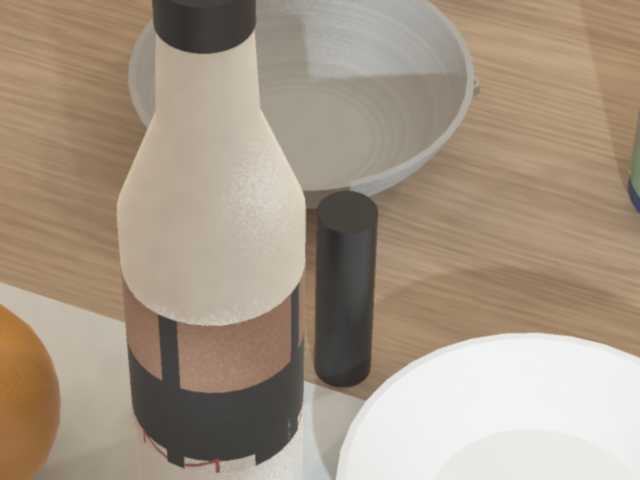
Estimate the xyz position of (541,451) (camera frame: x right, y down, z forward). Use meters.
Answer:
(0.082, 0.078, 0.745)

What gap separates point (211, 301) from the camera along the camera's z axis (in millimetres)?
630

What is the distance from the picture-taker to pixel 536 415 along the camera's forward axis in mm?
754

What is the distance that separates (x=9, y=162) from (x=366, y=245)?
0.20 meters

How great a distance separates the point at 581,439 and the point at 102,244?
0.697ft

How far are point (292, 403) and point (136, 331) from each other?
6.4 cm

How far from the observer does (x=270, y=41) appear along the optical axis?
2.923 feet

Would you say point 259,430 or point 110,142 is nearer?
point 259,430

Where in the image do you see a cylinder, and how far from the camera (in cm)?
(344, 287), 73.1 cm

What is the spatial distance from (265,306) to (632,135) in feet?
0.94

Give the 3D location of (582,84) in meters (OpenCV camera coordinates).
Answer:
(0.116, -0.069, 0.897)

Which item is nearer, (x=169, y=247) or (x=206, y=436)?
(x=169, y=247)

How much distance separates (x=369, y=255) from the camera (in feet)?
2.38

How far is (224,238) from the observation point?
0.62 meters

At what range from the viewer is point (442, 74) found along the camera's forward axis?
0.86 m

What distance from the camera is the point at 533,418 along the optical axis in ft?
2.47

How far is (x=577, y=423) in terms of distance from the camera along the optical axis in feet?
2.47

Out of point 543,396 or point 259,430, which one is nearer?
point 259,430
